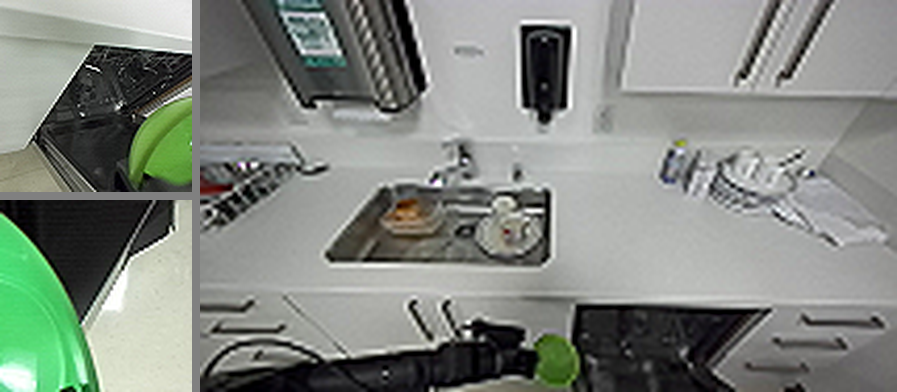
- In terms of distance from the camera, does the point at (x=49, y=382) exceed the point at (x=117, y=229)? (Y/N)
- N
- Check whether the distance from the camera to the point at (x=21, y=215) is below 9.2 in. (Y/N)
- N
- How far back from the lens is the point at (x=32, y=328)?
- 6.1 in
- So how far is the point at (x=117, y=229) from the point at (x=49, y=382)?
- 11.1 in
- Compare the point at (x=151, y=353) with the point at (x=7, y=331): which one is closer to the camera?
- the point at (x=7, y=331)
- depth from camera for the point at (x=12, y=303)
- 6.2 in
